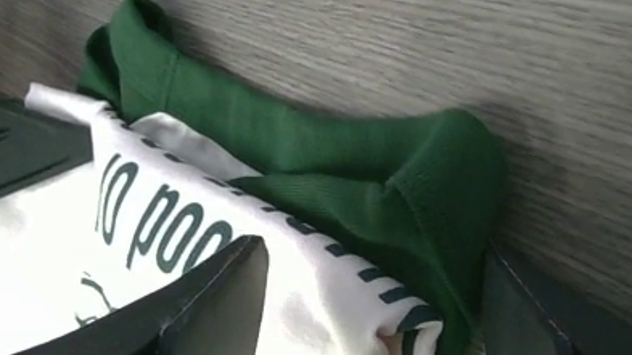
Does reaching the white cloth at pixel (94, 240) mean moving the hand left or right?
left
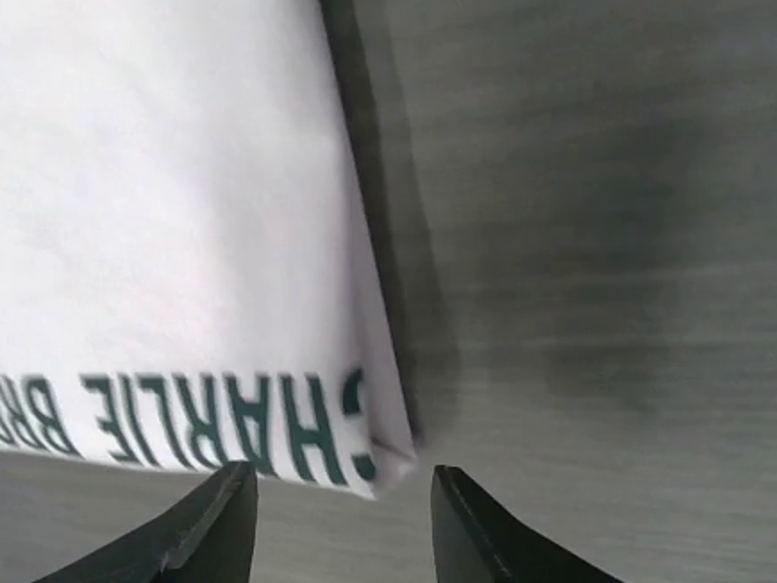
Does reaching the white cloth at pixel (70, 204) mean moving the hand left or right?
left
